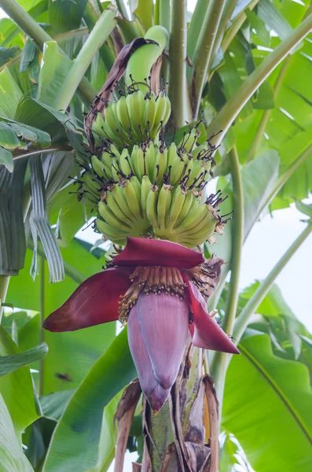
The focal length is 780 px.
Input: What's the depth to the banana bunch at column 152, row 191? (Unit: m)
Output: 1.389 m.
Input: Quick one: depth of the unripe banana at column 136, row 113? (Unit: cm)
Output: 151.8 cm.
